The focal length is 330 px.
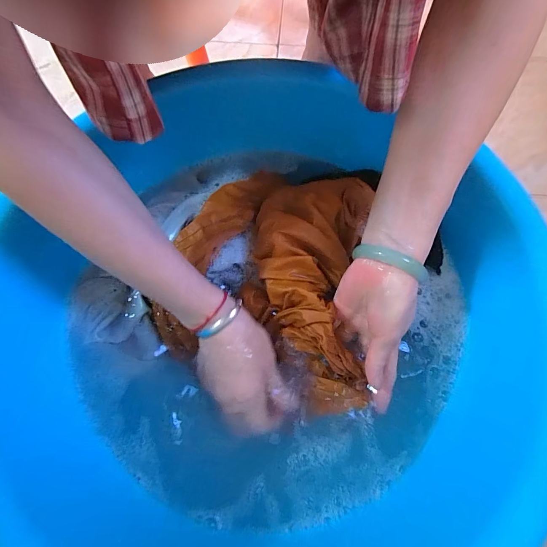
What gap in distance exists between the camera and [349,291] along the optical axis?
31.4 cm

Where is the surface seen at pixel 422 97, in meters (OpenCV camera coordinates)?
(0.114, -0.135, 0.250)

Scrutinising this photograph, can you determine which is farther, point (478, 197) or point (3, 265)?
point (478, 197)

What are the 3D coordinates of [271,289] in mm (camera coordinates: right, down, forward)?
(-2, 17, 336)

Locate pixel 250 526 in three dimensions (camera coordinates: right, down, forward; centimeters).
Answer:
(-2.0, 22.9, 29.5)

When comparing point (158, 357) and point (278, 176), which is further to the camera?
point (278, 176)

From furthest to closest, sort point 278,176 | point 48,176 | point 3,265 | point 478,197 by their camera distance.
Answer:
point 278,176, point 478,197, point 3,265, point 48,176

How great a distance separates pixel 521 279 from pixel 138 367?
0.377 metres

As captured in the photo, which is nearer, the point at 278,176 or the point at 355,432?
the point at 355,432

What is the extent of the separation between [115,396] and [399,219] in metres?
0.318

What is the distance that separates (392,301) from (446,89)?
0.166 metres

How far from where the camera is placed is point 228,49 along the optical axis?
610mm

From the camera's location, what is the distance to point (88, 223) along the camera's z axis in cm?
23.8

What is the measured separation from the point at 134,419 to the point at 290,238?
238mm

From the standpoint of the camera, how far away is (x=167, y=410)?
0.321m

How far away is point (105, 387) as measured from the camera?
1.085 feet

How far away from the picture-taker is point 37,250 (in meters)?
0.319

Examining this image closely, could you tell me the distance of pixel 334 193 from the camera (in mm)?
357

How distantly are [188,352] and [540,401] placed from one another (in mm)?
310

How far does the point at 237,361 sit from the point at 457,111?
0.882 feet

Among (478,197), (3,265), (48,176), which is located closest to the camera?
(48,176)

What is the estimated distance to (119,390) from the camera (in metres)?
0.331

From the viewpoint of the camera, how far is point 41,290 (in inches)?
12.64
